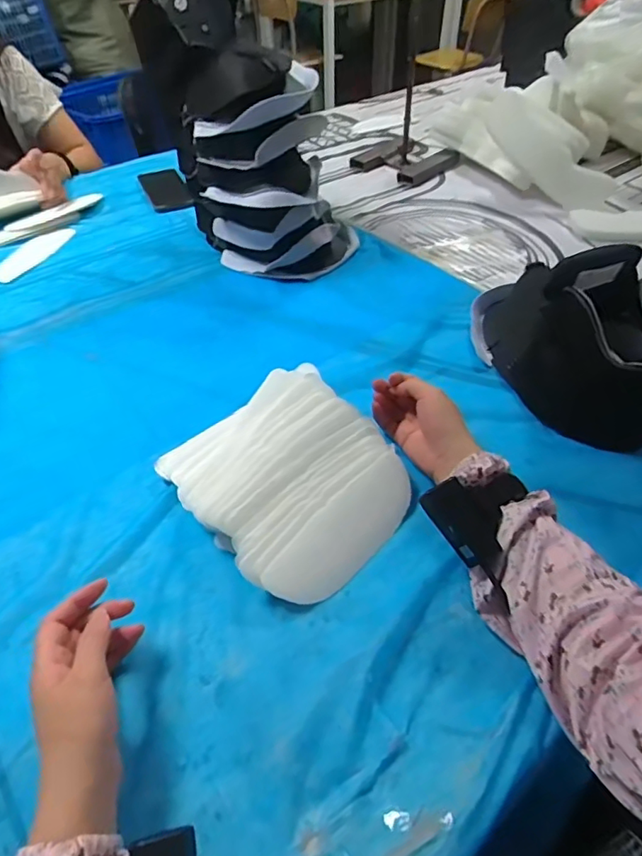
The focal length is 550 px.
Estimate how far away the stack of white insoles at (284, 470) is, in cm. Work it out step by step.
Edges: (213, 424), (351, 579)
True size ~ 20.1 cm
Size in the image = sqrt((351 - 213)**2 + (579 - 424)**2) = 208 px
Depth = focal length * true size / size in the image = 550 * 20.1 / 208 = 53.1 cm
